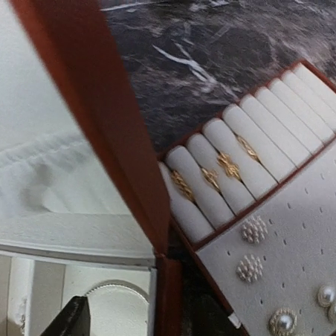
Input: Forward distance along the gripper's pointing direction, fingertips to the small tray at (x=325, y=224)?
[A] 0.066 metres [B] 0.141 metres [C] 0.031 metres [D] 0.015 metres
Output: C
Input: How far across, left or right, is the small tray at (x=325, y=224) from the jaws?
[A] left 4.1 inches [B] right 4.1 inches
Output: B
